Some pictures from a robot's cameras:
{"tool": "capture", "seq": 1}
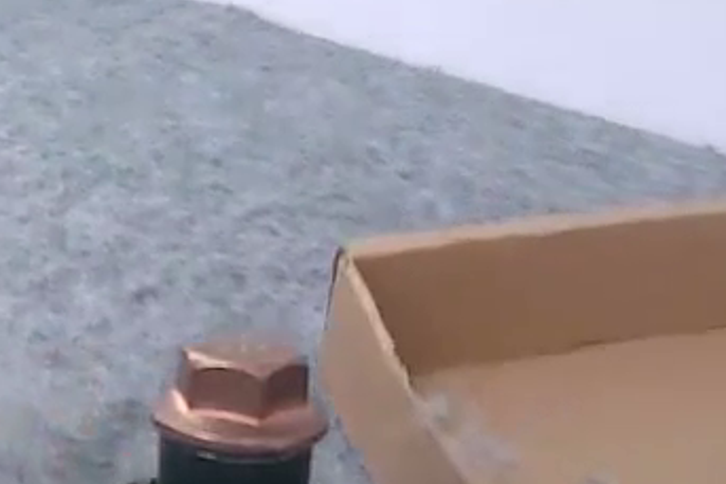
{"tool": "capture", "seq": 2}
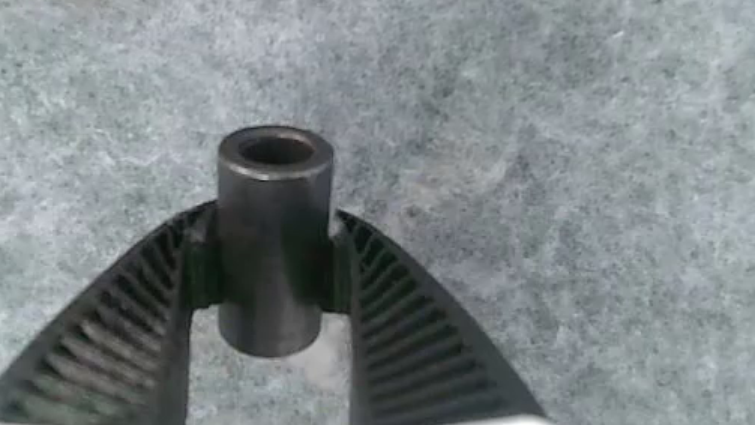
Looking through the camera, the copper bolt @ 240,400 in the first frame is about 10 centimetres away.
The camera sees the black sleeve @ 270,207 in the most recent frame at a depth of 11 centimetres.
